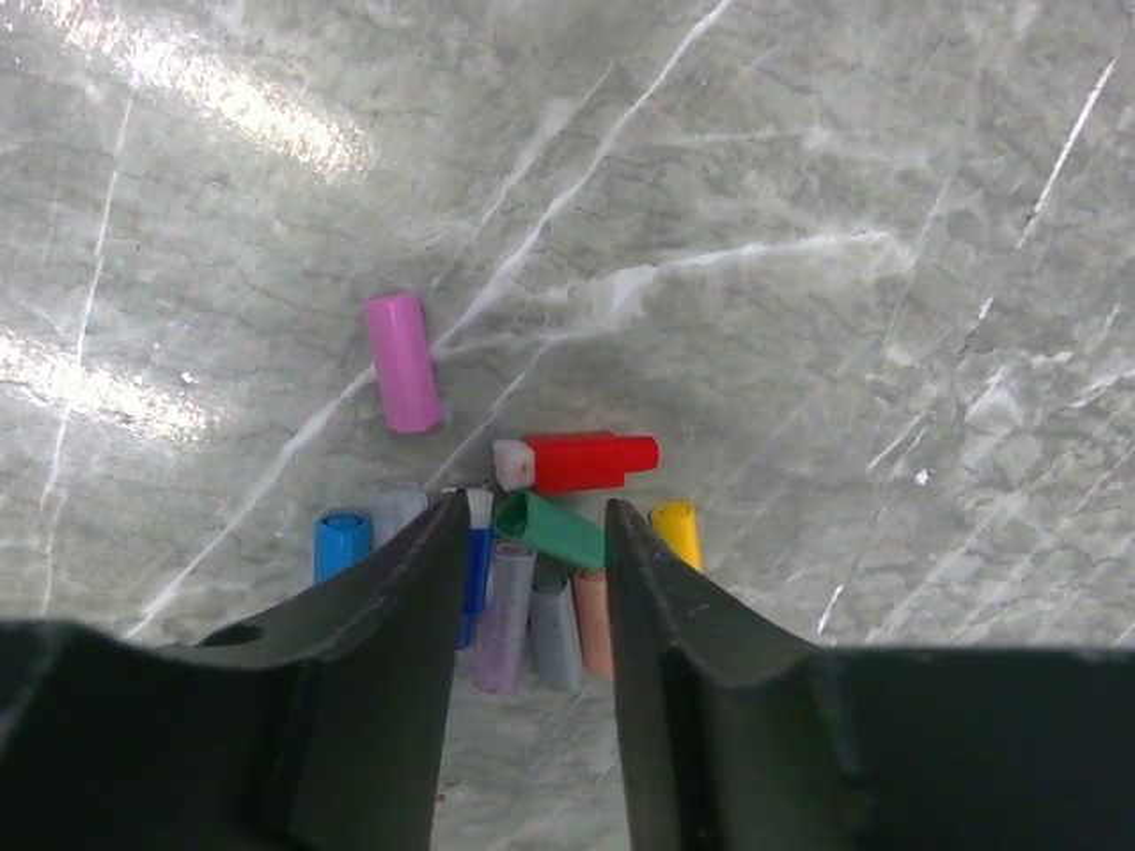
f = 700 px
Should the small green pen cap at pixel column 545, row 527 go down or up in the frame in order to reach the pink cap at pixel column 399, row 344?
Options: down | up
up
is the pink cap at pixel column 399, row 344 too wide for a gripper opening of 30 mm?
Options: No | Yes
No
